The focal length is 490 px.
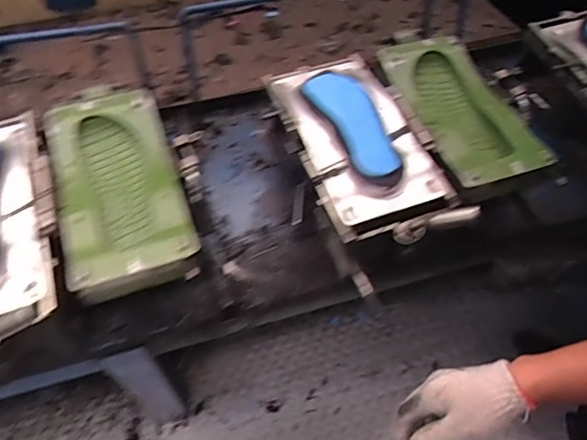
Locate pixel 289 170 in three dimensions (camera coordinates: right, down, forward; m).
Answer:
(-0.008, -0.102, 1.016)

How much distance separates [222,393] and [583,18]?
1.264 metres

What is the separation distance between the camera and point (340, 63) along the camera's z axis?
0.958m

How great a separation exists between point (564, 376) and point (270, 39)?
110.5cm

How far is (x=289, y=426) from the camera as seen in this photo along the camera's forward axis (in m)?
1.352

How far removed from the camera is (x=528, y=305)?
1.583 metres

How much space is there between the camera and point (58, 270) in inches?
27.16

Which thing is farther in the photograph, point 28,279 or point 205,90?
point 205,90

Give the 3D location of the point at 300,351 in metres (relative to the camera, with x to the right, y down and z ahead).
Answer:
(0.022, 0.398, 1.487)

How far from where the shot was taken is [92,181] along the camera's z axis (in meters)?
0.812

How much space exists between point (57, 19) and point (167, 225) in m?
0.960

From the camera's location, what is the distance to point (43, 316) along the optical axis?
0.640 m

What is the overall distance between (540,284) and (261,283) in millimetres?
1081

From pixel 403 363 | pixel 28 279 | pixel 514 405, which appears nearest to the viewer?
pixel 514 405

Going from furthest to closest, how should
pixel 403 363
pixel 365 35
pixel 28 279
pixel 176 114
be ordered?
pixel 403 363 → pixel 365 35 → pixel 176 114 → pixel 28 279

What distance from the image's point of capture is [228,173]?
101.5cm

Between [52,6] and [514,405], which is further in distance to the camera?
[52,6]

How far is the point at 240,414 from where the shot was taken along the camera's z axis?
4.473 feet

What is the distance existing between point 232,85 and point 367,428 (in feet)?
3.219

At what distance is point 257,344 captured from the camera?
150.3cm

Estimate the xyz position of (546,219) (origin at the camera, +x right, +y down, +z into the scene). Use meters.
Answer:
(0.473, -0.001, 0.922)

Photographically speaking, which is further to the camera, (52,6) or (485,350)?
(485,350)

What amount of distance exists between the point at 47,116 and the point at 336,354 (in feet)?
3.350
